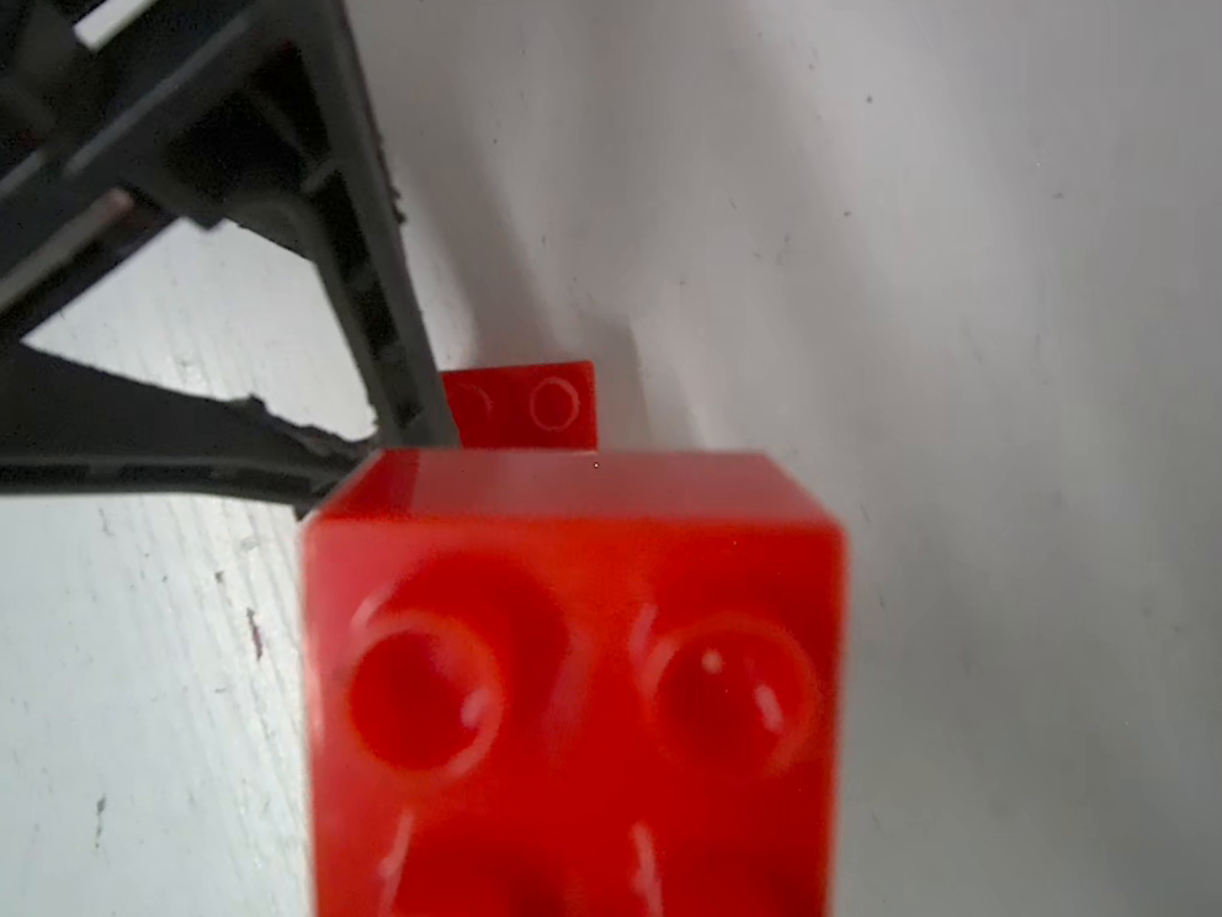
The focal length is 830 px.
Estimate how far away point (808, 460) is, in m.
0.168
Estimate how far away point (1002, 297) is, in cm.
16.9
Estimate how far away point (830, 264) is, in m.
0.171
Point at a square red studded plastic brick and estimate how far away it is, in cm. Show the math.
Position in the image: (577, 618)
Opposite edges: (312, 764), (835, 768)
Size in the image = √((835 - 312)² + (768 - 764)²) = 523 px
Physical size ≈ 3.7 cm
Depth = focal length × physical size / size in the image = 830 × 3.7 / 523 = 5.9 cm
